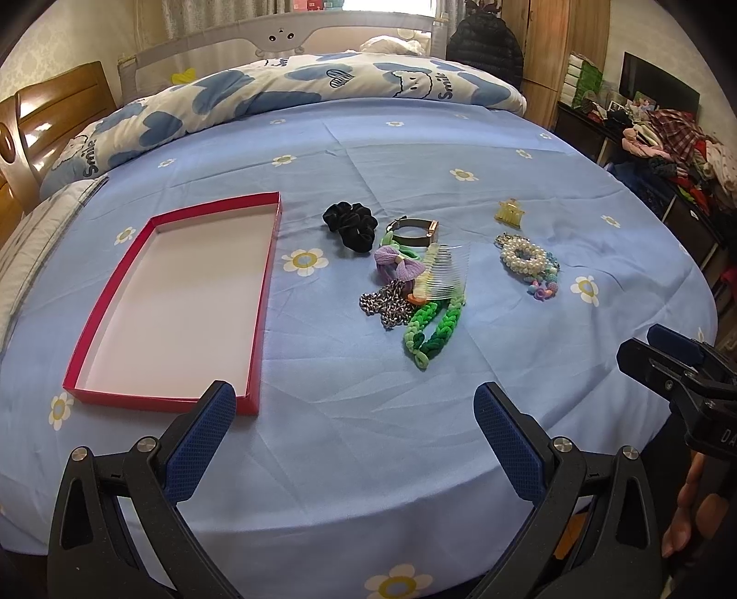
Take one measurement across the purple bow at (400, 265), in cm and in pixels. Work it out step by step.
Real span ~ 4.6 cm
Endpoints: (374, 251), (418, 275)
Span in the image = sqrt((418 - 374)**2 + (275 - 251)**2) = 50 px
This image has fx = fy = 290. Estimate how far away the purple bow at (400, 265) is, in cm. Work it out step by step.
Depth = focal length * real span / span in the image = 290 * 4.6 / 50 = 26.7 cm
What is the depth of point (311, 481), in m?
0.153
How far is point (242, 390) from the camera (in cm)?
19.8
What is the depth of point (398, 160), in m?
0.468
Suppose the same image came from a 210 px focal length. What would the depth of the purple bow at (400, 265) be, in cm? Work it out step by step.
Depth = focal length * real span / span in the image = 210 * 4.6 / 50 = 19.3 cm
